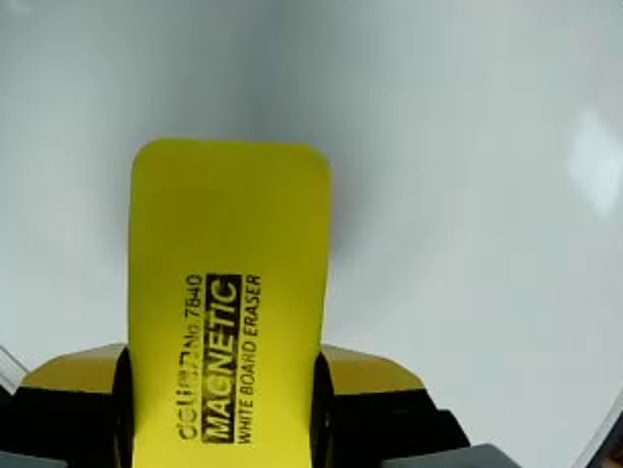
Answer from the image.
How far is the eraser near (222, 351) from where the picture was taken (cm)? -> 9.3cm
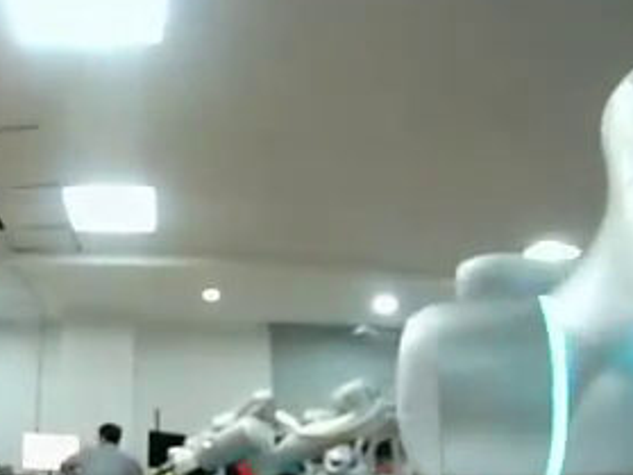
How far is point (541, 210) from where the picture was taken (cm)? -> 331.3cm
